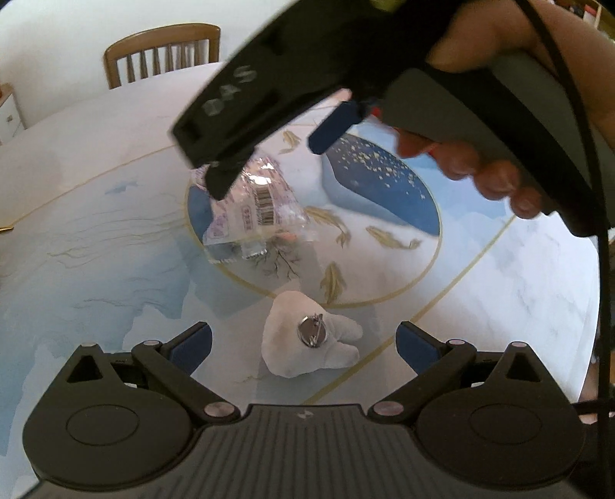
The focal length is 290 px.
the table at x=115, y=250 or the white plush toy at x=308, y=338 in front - The white plush toy.
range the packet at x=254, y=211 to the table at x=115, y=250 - 125 mm.
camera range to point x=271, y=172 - 203 mm.
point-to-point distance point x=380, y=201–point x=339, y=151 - 85 mm.
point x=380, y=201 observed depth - 271 mm.
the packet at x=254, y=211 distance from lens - 186 mm.
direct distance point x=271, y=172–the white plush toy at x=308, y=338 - 120 mm.
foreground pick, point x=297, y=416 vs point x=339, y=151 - Point x=297, y=416.
